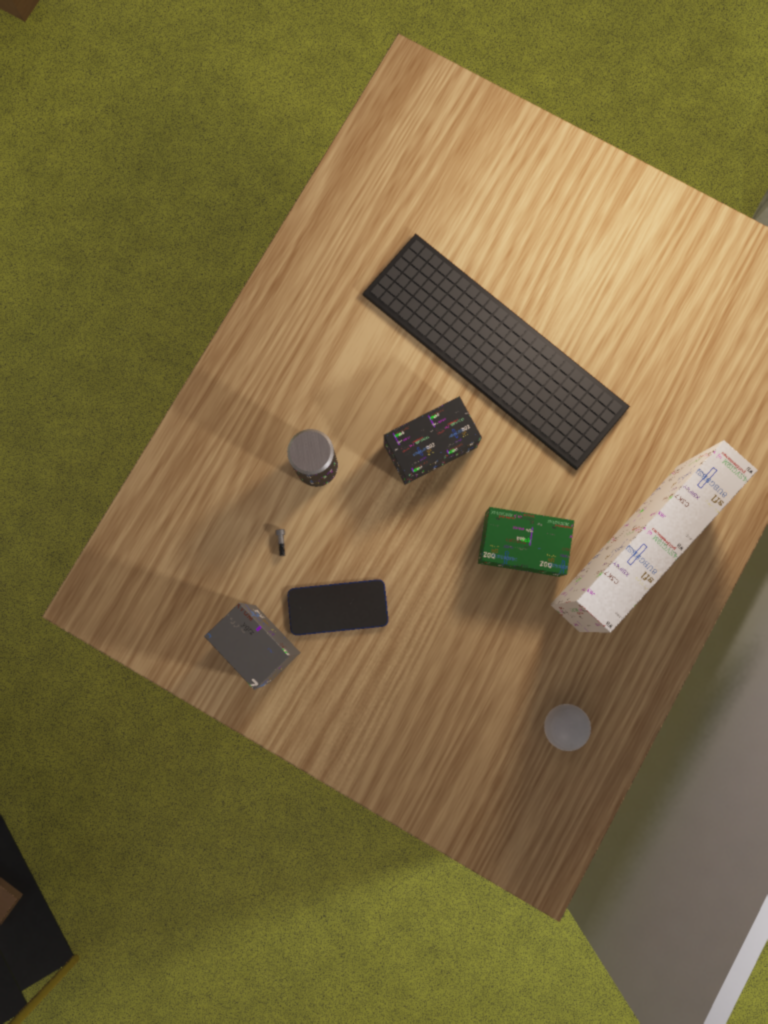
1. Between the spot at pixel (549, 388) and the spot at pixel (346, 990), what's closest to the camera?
The spot at pixel (549, 388)
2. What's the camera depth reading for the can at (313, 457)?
130cm
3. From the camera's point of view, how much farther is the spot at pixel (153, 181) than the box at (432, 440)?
103cm
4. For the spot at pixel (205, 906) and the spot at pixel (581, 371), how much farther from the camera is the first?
72cm
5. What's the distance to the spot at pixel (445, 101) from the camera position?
149cm
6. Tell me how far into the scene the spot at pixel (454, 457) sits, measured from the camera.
140cm
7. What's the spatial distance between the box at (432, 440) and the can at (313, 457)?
18cm
